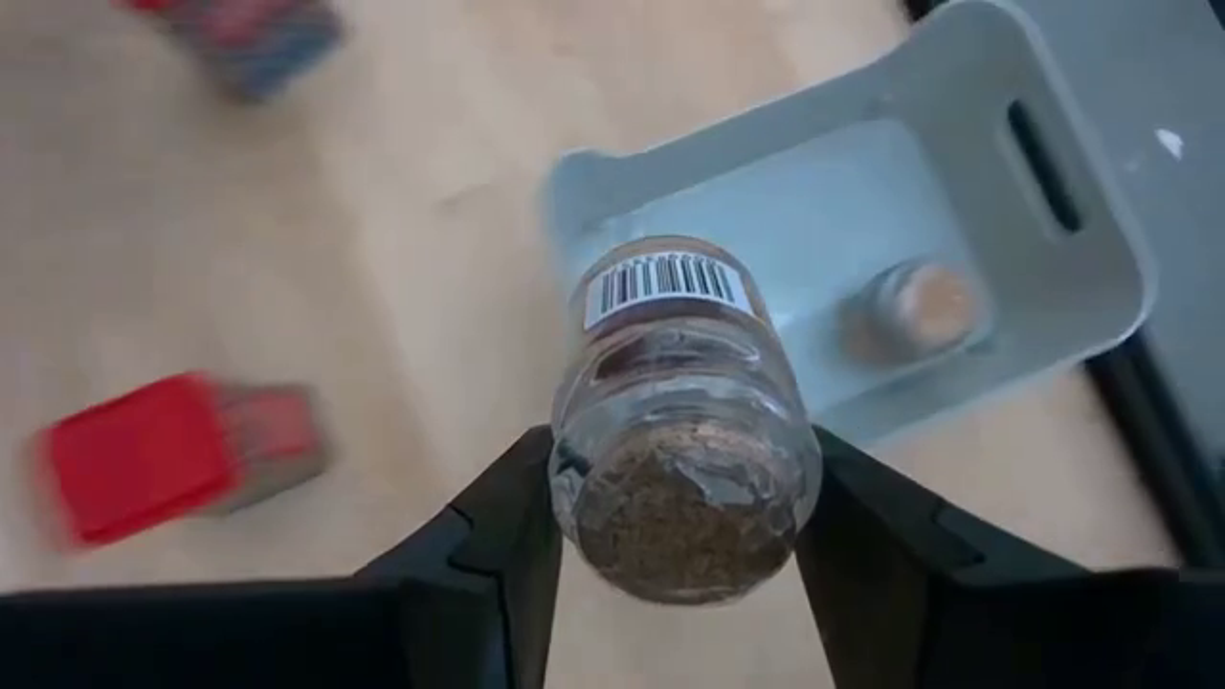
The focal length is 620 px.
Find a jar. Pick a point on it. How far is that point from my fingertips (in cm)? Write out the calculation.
Where the fingertips would meet: pixel (675, 451), depth ≈ 10.9 cm
Jar: pixel (682, 422), depth ≈ 7.7 cm
Forward = object depth − fingertip depth = 7.7 − 10.9 = -3.2 cm
Right of the fingertips ≈ -0.2 cm
Down from the fingertips ≈ -0.9 cm
Distance = √(forward² + right² + down²) = √((-3.2)² + (-0.2)² + (-0.9)²) = 3.3 cm
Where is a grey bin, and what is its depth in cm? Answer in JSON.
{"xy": [1072, 201], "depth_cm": 23.5}
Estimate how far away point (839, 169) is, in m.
0.30
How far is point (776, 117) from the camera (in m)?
0.27
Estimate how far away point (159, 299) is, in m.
0.30
